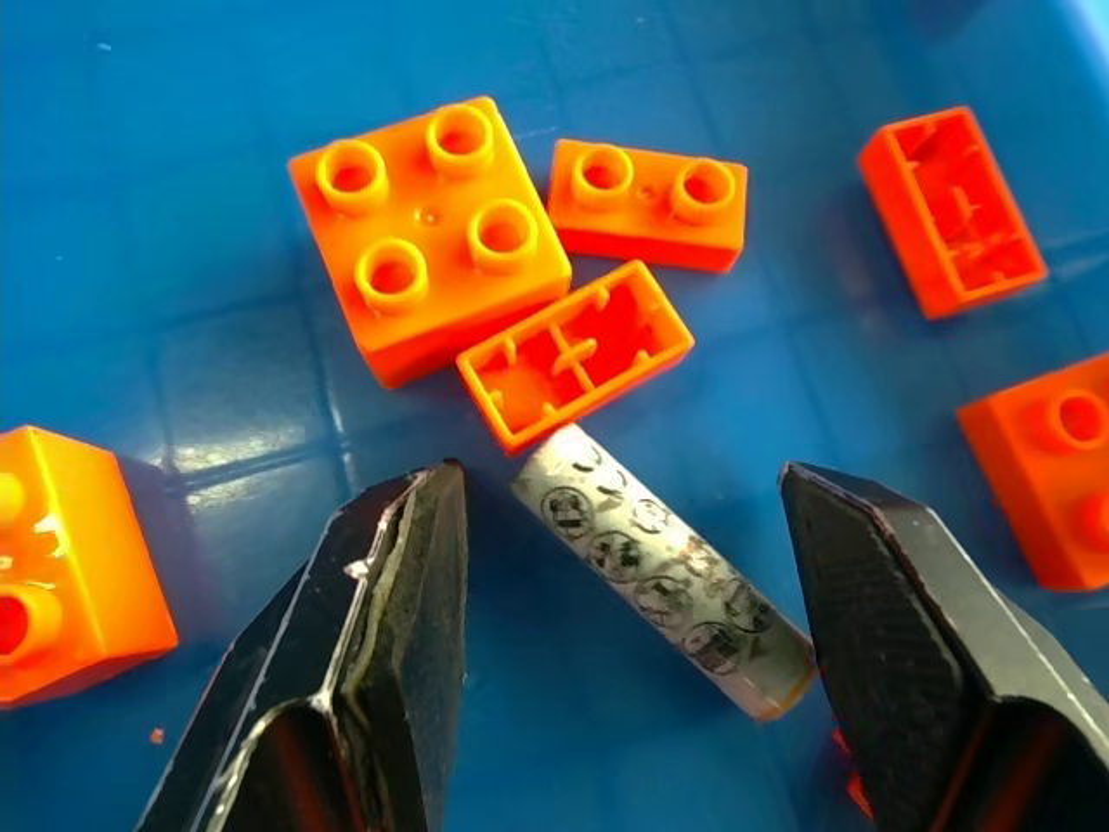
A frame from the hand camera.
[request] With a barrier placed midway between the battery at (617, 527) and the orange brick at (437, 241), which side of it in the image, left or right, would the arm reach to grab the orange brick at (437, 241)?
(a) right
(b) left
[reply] (b)
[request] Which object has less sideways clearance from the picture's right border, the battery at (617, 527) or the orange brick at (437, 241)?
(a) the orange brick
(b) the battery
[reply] (b)
